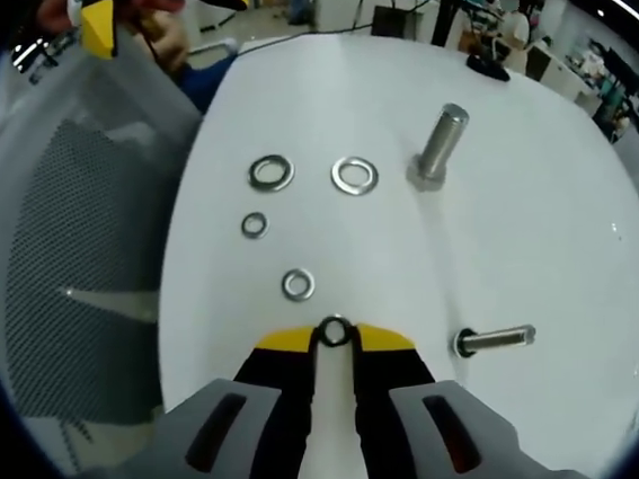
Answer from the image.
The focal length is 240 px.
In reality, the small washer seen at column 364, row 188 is 3.5 cm wide.
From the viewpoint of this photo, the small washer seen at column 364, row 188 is 17.0 cm away.
